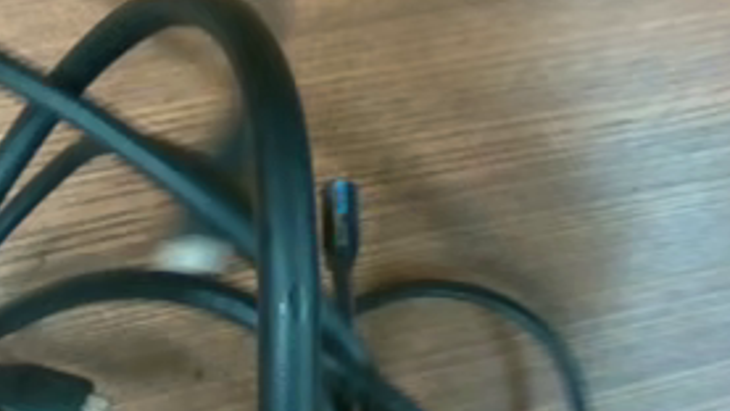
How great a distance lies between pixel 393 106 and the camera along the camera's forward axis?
0.897 feet

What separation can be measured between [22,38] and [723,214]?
0.784 feet

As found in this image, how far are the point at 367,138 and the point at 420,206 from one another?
28 millimetres

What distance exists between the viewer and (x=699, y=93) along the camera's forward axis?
305 mm

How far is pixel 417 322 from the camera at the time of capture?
0.275 metres

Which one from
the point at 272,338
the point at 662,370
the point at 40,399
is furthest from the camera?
the point at 662,370

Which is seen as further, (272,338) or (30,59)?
(30,59)

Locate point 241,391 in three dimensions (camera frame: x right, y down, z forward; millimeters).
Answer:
(-38, 57, 258)

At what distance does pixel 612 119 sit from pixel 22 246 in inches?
7.66

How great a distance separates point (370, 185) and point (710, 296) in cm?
12.9

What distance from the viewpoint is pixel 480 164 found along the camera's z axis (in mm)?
282

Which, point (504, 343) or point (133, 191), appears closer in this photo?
point (133, 191)

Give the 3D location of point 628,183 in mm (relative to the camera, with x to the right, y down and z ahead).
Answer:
(88, -7, 297)

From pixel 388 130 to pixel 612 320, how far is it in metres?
0.101

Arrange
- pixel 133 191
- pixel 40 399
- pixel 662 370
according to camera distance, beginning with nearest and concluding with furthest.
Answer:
pixel 40 399
pixel 133 191
pixel 662 370

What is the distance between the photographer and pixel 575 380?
11.46 inches

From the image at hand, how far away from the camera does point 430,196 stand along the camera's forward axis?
277mm

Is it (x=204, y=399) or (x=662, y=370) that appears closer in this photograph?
(x=204, y=399)

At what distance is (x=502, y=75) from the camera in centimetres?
28.4

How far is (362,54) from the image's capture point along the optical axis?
27.0cm

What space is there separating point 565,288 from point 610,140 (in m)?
0.052

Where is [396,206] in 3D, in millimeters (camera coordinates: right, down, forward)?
(10, 1, 273)

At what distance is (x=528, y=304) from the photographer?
0.940ft
